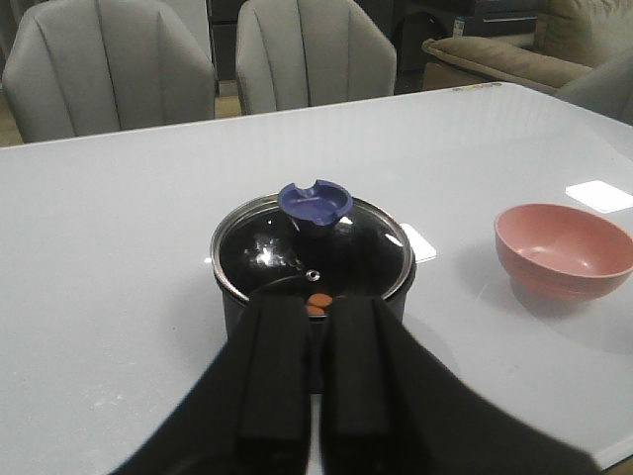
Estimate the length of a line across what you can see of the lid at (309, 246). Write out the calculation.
Actual size: about 16.9 cm
Opposite edges: (211, 249), (408, 244)
Size in pixels = sqrt((408 - 211)^2 + (249 - 244)^2) = 197 px
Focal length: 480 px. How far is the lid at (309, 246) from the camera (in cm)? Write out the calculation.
Distance from the camera = focal length * actual size / size in pixels = 480 * 16.9 / 197 = 41.2 cm
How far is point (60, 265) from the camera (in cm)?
53.8
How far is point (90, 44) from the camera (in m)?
1.24
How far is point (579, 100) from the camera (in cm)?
103.7
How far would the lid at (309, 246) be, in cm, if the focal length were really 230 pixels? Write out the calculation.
Distance from the camera = focal length * actual size / size in pixels = 230 * 16.9 / 197 = 19.7 cm
